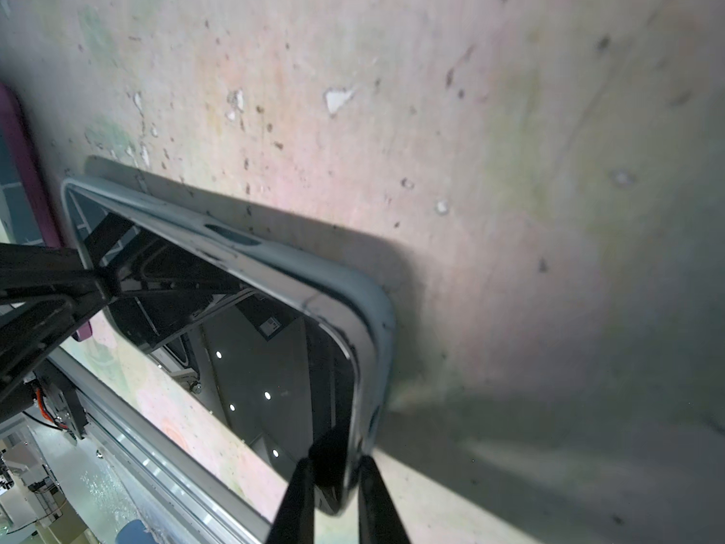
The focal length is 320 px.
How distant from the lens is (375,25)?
64 millimetres

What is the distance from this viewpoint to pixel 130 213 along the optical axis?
0.338 ft

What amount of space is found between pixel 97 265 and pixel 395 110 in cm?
12.1

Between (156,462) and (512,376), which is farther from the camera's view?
(156,462)

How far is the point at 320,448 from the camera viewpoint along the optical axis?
9.2cm

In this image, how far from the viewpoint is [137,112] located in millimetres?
104

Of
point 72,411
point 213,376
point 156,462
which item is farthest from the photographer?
point 72,411

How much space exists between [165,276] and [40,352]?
63mm

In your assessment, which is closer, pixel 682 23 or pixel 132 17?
pixel 682 23

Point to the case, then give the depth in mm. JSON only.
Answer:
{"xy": [379, 335], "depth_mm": 79}

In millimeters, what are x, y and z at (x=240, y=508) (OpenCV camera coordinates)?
(-72, 131, 181)

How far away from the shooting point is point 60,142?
135mm

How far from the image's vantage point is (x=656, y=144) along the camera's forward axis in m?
0.053

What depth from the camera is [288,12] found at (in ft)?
0.232

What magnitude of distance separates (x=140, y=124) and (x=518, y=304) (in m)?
0.124

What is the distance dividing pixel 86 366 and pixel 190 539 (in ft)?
0.503

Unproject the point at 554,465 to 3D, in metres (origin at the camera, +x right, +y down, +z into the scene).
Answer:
(0.043, 0.041, 0.076)

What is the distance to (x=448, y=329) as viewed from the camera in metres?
0.077
